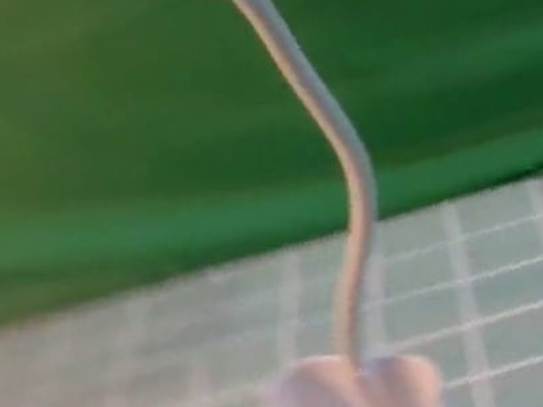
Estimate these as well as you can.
Query: How far is the spot at pixel (x=19, y=210) from where the picture was taken? (Unit: cm) Number only.
Result: 72.1
Query: The spot at pixel (x=241, y=223) is how far from the camera? (Unit: cm) Number only.
Result: 70.1
Query: What depth would a depth sensor at the camera report for the spot at pixel (x=144, y=87)? (Unit: cm) Number only.
Result: 67.4
Query: From the camera, how far is the spot at pixel (x=172, y=34)? (Unit: cm) Number only.
Result: 65.5
Query: Let me know the depth of the spot at pixel (x=489, y=124). (Unit: cm) Number only.
Result: 66.4
Query: Range to the spot at pixel (x=11, y=229)? (Unit: cm) Number only.
Result: 72.3
